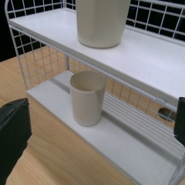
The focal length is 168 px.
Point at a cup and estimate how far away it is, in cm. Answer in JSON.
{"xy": [87, 98], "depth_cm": 30.7}
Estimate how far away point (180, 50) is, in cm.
25.4
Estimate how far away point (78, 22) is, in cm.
24.0
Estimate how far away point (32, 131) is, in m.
0.372
